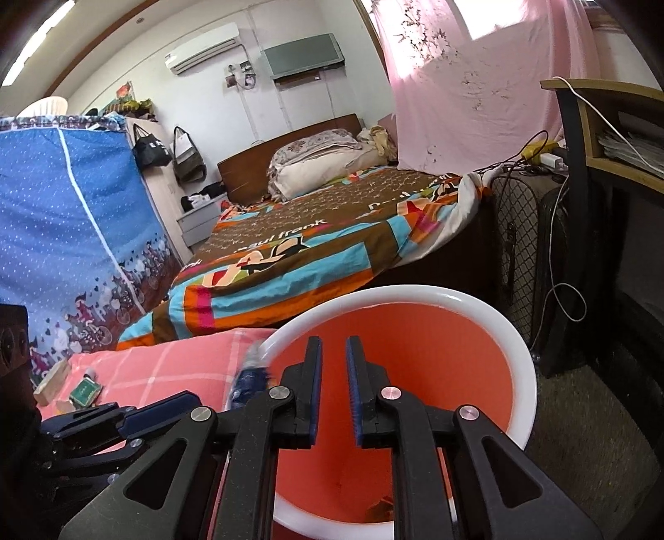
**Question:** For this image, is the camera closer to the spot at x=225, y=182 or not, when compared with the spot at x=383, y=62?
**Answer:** No.

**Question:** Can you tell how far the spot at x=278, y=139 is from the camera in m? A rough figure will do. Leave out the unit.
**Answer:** 2.1

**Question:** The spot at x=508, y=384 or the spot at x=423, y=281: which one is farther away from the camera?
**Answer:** spot at x=423, y=281

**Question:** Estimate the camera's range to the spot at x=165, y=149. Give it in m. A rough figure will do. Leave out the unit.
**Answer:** 1.6

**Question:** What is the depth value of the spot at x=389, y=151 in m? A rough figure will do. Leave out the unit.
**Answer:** 1.8

